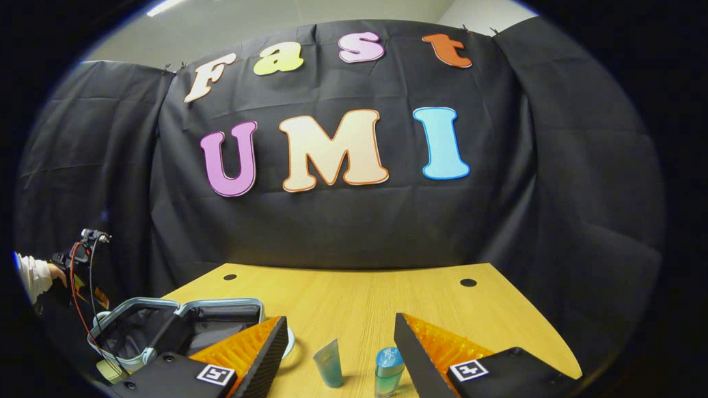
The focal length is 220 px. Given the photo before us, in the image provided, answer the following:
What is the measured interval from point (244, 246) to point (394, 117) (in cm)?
87.9

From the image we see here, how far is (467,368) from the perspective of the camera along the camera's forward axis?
2.18 inches

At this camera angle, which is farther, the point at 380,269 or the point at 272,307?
the point at 380,269

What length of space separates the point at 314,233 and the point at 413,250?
0.377 metres

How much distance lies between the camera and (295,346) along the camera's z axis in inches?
14.50

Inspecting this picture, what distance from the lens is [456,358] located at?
72 mm

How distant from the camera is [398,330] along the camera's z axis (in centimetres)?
13.3

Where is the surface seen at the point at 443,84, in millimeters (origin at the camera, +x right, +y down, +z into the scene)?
(400, -588, 803)

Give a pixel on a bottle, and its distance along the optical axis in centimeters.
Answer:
[388, 373], 19.4 centimeters

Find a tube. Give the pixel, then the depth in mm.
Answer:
(329,363), 228 mm

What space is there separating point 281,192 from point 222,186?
0.300 m

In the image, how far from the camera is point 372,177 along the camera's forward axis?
2.589ft

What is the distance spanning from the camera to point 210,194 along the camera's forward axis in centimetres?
86.5

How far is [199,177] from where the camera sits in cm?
87.5

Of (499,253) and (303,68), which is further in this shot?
(303,68)

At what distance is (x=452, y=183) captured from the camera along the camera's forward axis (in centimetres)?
75.5

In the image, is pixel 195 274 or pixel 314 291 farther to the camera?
pixel 195 274

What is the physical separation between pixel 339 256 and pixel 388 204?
11.36 inches

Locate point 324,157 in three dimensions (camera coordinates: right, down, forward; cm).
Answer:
(-10.7, -18.0, 81.2)
